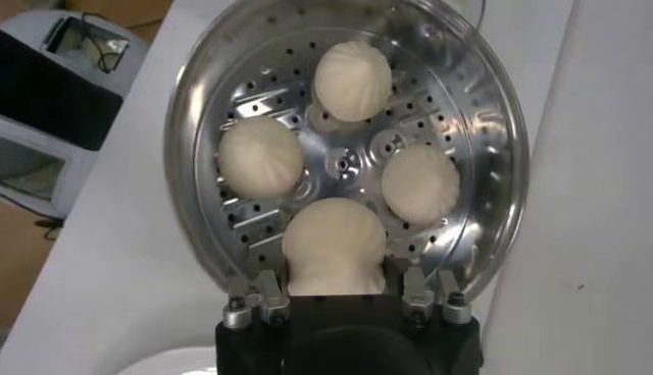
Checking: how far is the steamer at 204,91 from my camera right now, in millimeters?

Approximately 293 mm.

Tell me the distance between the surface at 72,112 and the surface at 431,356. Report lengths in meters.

Just about 1.01 m.

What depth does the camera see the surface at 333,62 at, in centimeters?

About 31 cm from the camera.

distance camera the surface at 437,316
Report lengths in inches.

That's 6 in.

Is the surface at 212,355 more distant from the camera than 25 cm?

Yep

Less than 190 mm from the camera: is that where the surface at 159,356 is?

Nope

